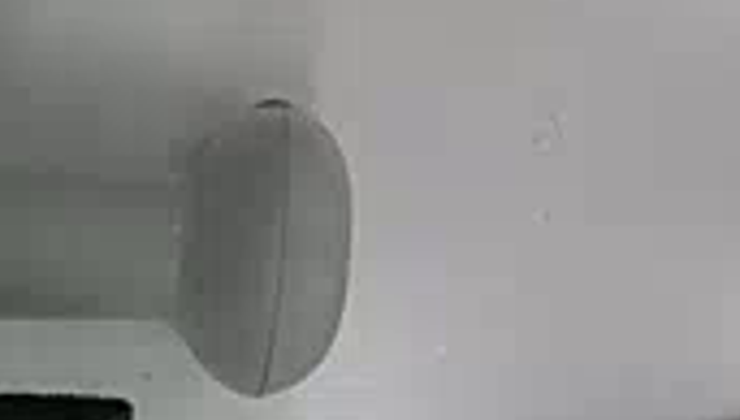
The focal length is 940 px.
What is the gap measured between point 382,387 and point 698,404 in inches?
7.58

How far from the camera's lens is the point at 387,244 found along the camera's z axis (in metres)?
0.310

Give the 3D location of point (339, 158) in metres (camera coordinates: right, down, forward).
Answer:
(-0.007, -0.012, 0.219)

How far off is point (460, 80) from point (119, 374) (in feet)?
0.479

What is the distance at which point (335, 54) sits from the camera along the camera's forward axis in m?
0.292

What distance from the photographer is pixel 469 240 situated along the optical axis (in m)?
0.334

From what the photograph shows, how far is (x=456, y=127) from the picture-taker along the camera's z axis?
0.326 meters

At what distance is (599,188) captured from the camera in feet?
1.238

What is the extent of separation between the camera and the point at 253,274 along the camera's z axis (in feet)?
0.656

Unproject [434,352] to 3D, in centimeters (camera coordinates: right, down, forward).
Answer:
(2.3, 4.8, 32.8)

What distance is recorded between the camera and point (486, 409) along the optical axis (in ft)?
1.131

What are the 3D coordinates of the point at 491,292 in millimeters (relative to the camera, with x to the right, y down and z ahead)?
(44, 29, 343)

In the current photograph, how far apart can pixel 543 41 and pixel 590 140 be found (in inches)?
1.89

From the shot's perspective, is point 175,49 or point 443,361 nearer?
point 175,49

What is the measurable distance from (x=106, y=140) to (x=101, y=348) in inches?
2.12

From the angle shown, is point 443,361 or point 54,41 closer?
point 54,41

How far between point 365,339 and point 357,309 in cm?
1.1

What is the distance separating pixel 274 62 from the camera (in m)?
0.279

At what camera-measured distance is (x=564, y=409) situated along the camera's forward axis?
37.3 centimetres

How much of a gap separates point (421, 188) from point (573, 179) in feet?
0.260
